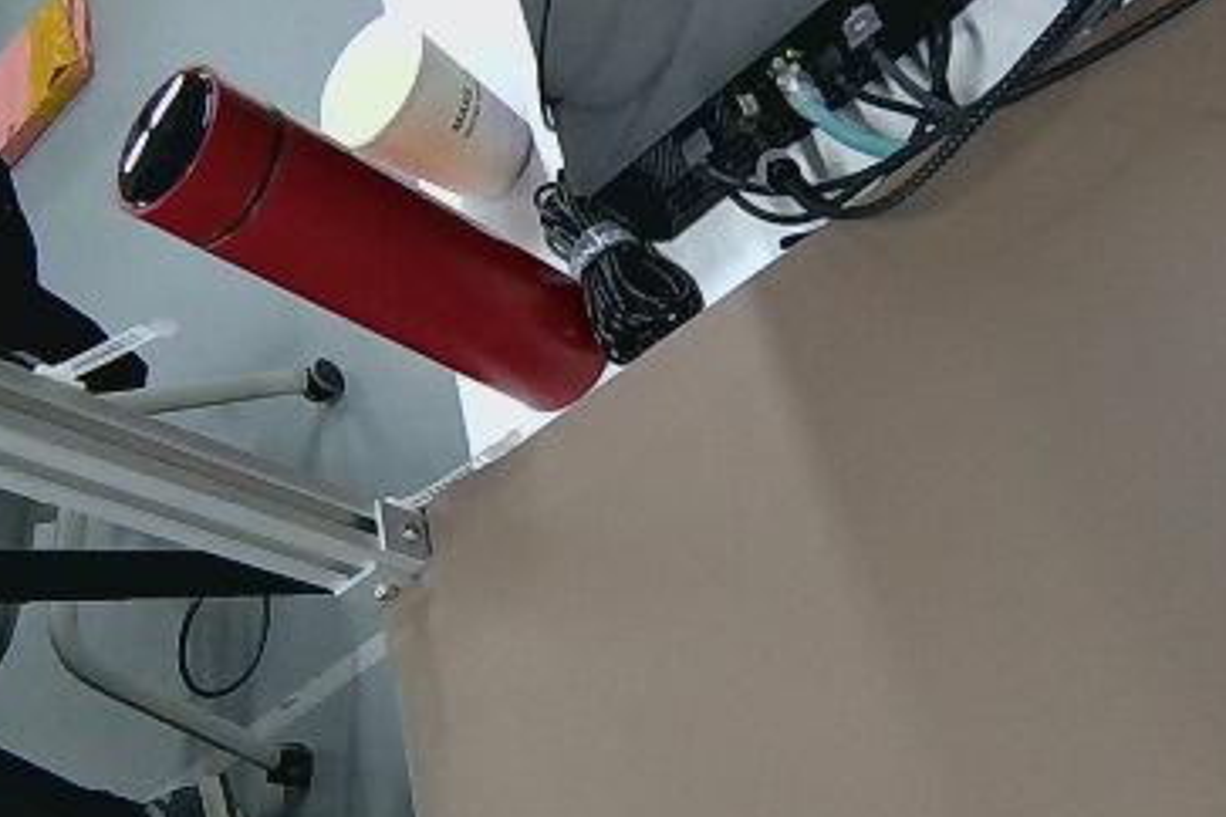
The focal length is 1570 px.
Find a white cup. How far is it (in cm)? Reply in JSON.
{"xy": [406, 106], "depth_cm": 77.6}
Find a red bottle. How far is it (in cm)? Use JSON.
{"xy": [221, 170], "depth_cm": 59.5}
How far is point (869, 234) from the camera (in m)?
0.57
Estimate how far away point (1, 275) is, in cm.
190.0
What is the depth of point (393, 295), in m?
0.68
